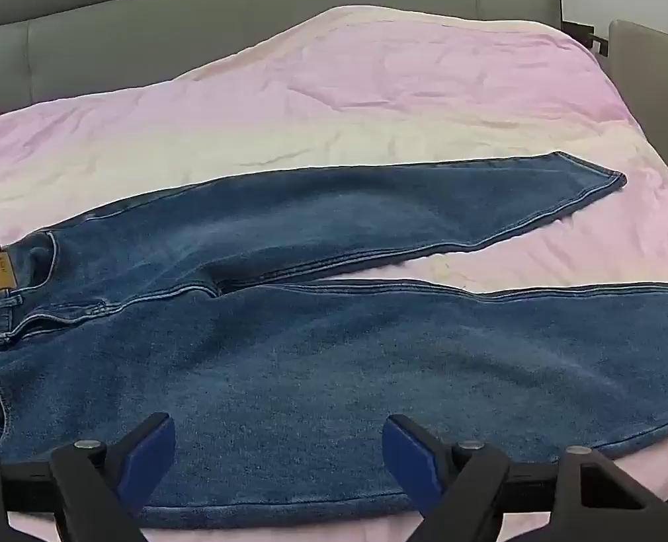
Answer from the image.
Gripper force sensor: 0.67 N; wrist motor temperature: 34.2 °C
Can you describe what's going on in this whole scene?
A pair of blue jeans is laid out sideways on a pink and cream cover, with the waist at the left and the legs stretching to the right. Grey upholstered surfaces stand behind the cover. Two dark gripper fingers with blue inner pads reach in from the bottom of the view.

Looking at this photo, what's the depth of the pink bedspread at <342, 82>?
Approx. 99.3 centimetres.

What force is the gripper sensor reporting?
The gripper force sensor reads 0.67 N.

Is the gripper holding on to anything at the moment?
No, nothing between its fingers

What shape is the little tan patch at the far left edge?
The visible part of it looks roughly rectangular.

